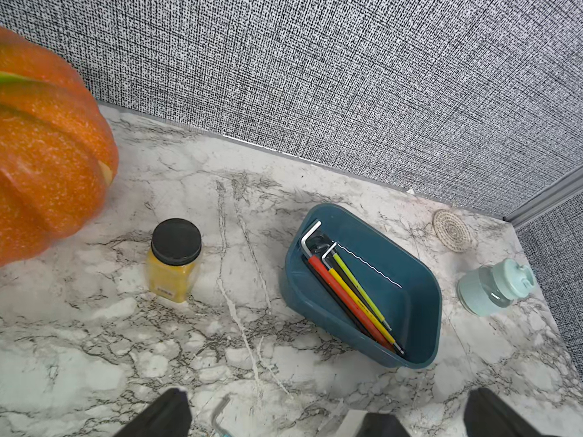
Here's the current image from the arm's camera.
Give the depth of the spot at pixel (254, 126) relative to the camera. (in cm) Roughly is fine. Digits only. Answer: 53
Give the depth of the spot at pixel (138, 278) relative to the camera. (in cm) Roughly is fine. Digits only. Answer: 35
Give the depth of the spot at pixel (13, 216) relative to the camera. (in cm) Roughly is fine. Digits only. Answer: 25
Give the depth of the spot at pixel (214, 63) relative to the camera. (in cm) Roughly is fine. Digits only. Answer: 45
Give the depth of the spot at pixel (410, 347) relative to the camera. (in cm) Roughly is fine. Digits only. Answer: 41
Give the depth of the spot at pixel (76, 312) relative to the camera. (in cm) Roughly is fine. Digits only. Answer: 32
